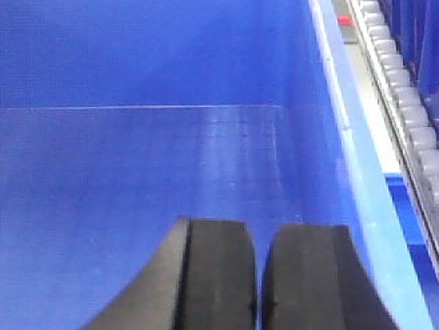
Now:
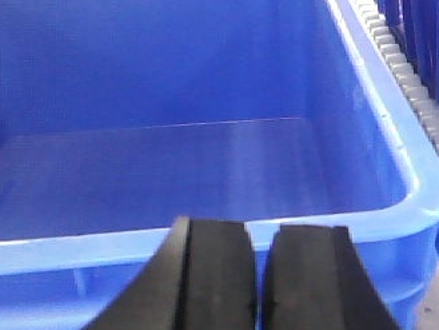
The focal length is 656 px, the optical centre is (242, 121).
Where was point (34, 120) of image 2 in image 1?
[0, 95]
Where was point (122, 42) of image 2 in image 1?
[95, 20]
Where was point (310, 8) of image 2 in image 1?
[296, 1]
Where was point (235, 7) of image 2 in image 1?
out of view
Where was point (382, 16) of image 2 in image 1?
out of view
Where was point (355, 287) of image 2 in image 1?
on the gripper
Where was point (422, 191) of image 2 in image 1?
out of view
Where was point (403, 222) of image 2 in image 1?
out of view
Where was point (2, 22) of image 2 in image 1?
out of view
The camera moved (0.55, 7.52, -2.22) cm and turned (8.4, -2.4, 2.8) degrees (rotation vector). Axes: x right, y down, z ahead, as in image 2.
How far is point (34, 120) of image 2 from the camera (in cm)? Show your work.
Same point in image 1: (0, 95)
Lens distortion: small
Without the rotation = (0, 95) rotated by (-8.4, 2.4, -2.8) degrees = (31, 202)
Parallax in y = 202 − 120 = 82 px
Pixels from centre = 202 − 121 = 81 px
Depth = (focal length × move down − pixels from centre × move ahead) / parallax = (656 × 7.52 − 81 × (-2.22)) / 82 = (4933.12 − (-179.82)) / 82 = 5112.94 / 82 = 62.4 cm
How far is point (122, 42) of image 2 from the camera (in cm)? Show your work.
Same point in image 1: (95, 20)
Lens distortion: small
Without the rotation = (95, 20) rotated by (-8.4, 2.4, -2.8) degrees = (123, 124)
Parallax in y = 124 − 42 = 82 px
Pixels from centre = 124 − 121 = 3 px
Depth = (focal length × move down − pixels from centre × move ahead) / parallax = (656 × 7.52 − 3 × (-2.22)) / 82 = (4933.12 − (-6.66)) / 82 = 4939.78 / 82 = 60.2 cm
